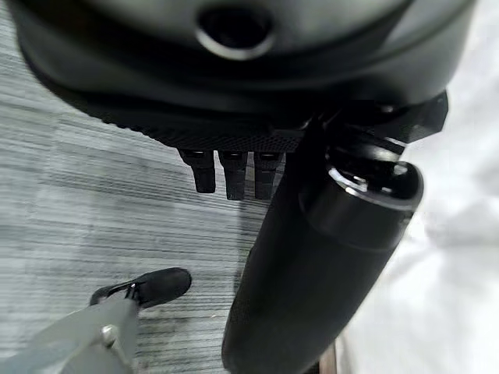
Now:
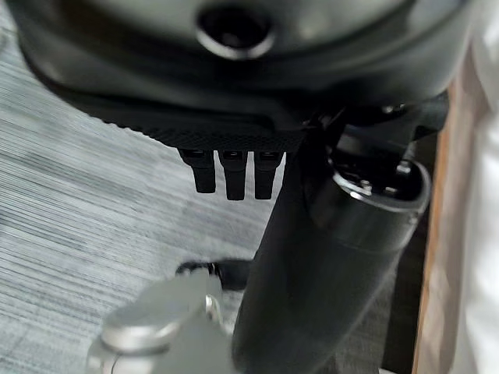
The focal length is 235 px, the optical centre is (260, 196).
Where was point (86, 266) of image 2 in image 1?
out of view
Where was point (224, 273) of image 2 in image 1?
[147, 289]
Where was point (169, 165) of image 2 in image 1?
[55, 191]
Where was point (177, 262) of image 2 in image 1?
[89, 292]
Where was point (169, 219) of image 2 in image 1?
[68, 249]
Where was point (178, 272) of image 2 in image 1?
[92, 302]
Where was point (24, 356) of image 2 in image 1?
out of view
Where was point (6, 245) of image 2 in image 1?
out of view
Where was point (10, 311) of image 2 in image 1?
out of view
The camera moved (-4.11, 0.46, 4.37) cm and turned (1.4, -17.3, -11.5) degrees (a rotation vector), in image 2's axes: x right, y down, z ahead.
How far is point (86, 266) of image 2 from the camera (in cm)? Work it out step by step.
In image 1: out of view, so can't triangulate
Depth by eye ≈ 49.3 cm
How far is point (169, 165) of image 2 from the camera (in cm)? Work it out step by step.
In image 1: (55, 191)
Lens distortion: small
With the camera's turn undone = (55, 191) rotated by (-1.4, 17.3, 11.5) degrees = (160, 170)
Disparity in x = 160 - 169 = -9 px, too small to triangulate
Depth by eye ≈ 55.2 cm
